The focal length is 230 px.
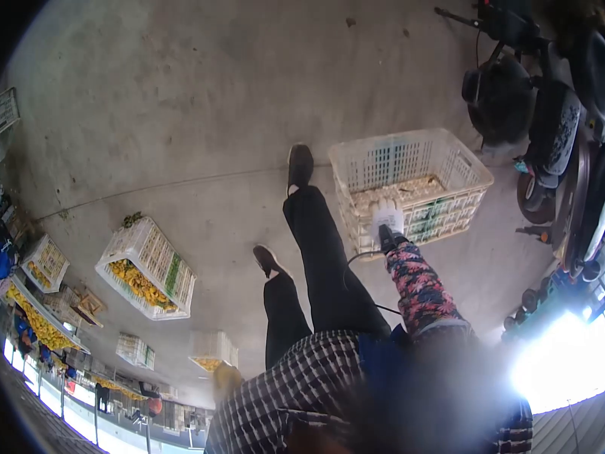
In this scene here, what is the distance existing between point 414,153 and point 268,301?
0.87 m

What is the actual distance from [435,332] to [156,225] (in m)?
1.21

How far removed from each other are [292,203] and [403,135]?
516mm

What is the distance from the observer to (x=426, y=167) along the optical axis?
37.26 inches

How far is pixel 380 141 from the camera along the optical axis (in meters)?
0.82

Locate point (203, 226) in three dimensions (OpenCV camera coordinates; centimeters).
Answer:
(-48.7, -0.3, 106.9)

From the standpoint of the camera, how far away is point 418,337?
25.0cm

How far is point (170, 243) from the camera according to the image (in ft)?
3.69

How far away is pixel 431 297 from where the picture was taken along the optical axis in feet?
1.07

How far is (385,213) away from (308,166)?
0.43 meters

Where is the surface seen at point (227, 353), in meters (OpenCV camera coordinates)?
(-0.683, 1.100, 1.759)

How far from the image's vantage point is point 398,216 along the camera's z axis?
562 mm

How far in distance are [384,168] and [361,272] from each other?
78.1 centimetres

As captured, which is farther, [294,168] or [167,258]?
[167,258]

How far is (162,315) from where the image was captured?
3.801 feet

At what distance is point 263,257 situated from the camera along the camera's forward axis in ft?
3.86

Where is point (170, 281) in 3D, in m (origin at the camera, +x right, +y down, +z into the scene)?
(-0.686, 0.280, 1.043)

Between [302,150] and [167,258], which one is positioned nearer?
[302,150]

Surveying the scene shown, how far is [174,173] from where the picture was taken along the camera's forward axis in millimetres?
865

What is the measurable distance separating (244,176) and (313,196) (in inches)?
12.56
